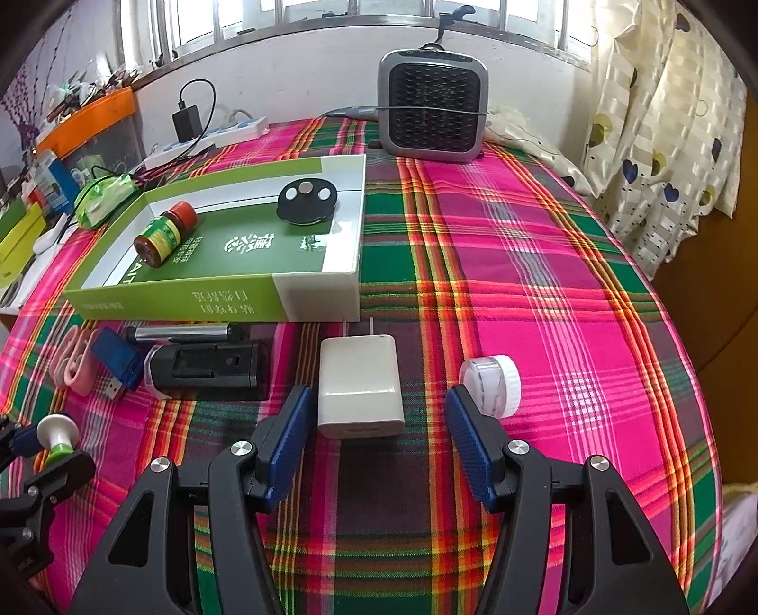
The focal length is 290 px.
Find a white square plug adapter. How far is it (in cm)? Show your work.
Position in the image: (359, 376)
Edge pixels: (354, 336), (362, 437)
Size in the image = sqrt((362 - 354)**2 + (437 - 336)**2) = 101 px
Actual size ~ 4.2 cm
Depth = focal length * actual size / size in the image = 290 * 4.2 / 101 = 12.1 cm
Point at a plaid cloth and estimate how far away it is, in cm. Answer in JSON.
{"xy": [482, 257], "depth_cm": 18.5}
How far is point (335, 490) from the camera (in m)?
0.101
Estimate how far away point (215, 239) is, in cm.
20.1
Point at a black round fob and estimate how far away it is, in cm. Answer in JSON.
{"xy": [306, 201], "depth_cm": 20.0}
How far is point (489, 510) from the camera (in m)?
0.063
